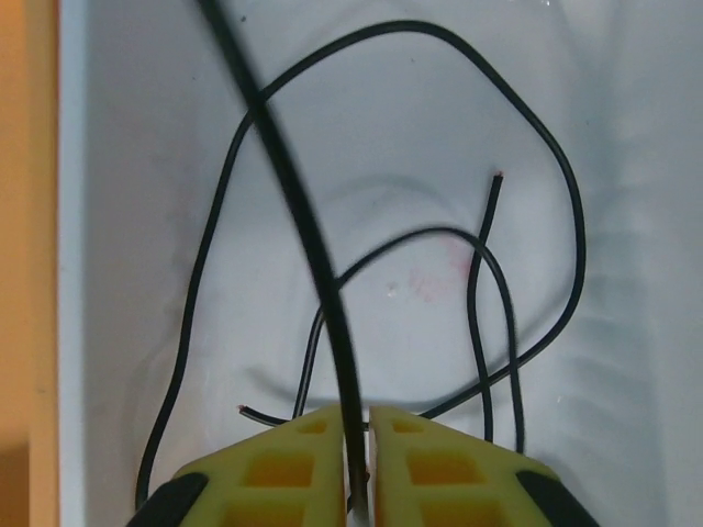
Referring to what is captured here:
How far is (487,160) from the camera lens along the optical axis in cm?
15.5

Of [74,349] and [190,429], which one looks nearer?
[74,349]

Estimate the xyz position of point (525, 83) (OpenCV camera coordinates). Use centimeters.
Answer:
(6.1, -6.5, 15.1)

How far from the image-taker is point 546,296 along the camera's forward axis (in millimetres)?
159

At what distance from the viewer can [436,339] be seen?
0.522 feet

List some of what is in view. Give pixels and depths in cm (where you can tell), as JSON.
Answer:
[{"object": "white plastic bin", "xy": [648, 99], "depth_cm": 13.1}, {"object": "thin black cable", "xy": [320, 253]}]

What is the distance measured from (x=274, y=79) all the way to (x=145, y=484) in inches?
5.32

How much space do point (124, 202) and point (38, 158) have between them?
0.021 m

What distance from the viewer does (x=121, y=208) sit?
0.105 m

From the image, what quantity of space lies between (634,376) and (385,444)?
106mm

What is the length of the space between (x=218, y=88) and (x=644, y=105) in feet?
0.452

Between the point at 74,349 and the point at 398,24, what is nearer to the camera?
the point at 74,349

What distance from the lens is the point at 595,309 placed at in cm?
15.3

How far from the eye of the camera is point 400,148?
0.504 feet

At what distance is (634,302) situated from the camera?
0.455 feet

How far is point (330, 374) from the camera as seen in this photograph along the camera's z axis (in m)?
0.157

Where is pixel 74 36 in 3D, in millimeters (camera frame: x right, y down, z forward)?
(-58, -48, 88)

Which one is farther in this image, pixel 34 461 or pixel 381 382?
pixel 381 382
